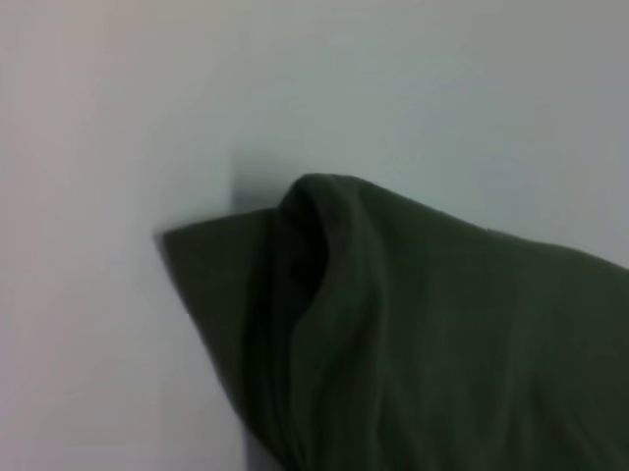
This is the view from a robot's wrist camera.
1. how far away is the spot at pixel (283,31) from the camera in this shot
258 mm
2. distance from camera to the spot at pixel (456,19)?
343 mm
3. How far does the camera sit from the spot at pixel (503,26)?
371 mm
